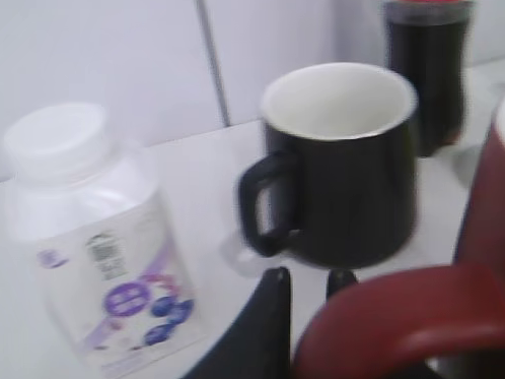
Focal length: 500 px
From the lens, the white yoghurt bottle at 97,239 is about 19.2 cm away.
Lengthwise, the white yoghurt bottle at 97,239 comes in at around 12.7 cm.
